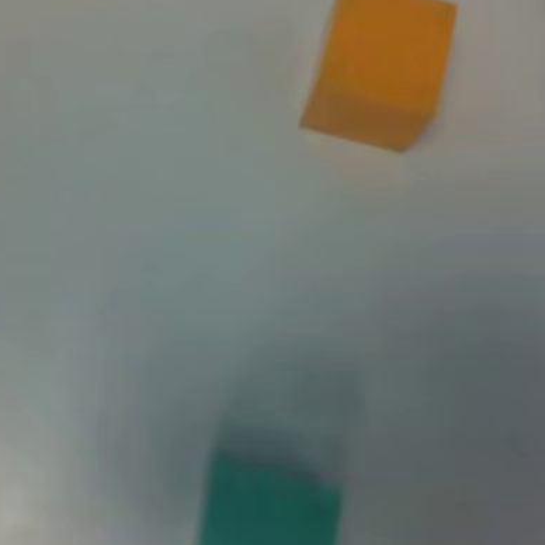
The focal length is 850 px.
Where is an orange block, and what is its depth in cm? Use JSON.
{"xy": [382, 62], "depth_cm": 28.4}
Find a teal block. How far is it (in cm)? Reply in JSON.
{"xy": [270, 530], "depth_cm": 26.0}
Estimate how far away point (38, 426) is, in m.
0.30
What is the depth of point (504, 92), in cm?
32.8
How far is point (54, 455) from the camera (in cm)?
30.0
